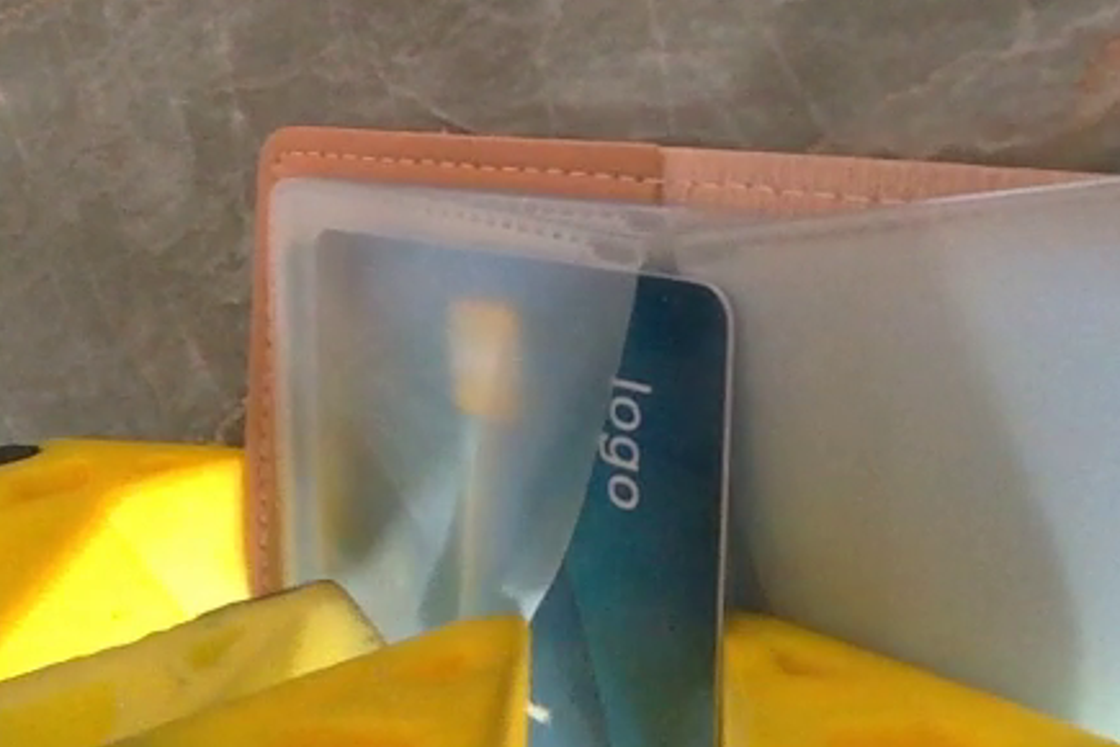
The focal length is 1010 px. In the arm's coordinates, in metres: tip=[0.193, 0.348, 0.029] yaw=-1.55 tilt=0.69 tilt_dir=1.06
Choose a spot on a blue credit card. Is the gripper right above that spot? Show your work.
Blue credit card: pixel (655, 495)
Spot straight below the gripper: (619, 661)
Offset right in the picture ≈ 0.003 m
Offset up in the picture ≈ 0.017 m
Picture right, in the arm's axes = (cos(yaw), sin(yaw)) = (cos(-1.55), sin(-1.55)) = (0.021, -1.000)
Picture up, in the arm's axes = (-sin(yaw), cos(yaw)) = (1.000, 0.021)
Move = offset right × picture right + offset up × picture up = 0.003 × (0.021, -1.000) + 0.017 × (1.000, 0.021) = (0.017, -0.003) m
New position = tip + move = (0.193, 0.348) + (0.017, -0.003) = (0.210, 0.345) m
Length of the move = √(0.017² + (-0.003)²) = 0.017 m
Lined up (within 0.02 m)? 0.017 < 0.02, so yes
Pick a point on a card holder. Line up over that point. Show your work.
Card holder: pixel (451, 155)
Spot straight below the gripper: (619, 661)
Offset right in the picture ≈ -0.031 m
Offset up in the picture ≈ 0.048 m
Picture right, in the arm's axes = (cos(yaw), sin(yaw)) = (cos(-1.55), sin(-1.55)) = (0.021, -1.000)
Picture up, in the arm's axes = (-sin(yaw), cos(yaw)) = (1.000, 0.021)
Move = offset right × picture right + offset up × picture up = -0.031 × (0.021, -1.000) + 0.048 × (1.000, 0.021) = (0.047, 0.032) m
New position = tip + move = (0.193, 0.348) + (0.047, 0.032) = (0.240, 0.380) m
Length of the move = √(0.047² + 0.032²) = 0.057 m
Already lined up (within 0.02 m)? 0.057 ≥ 0.02, so no
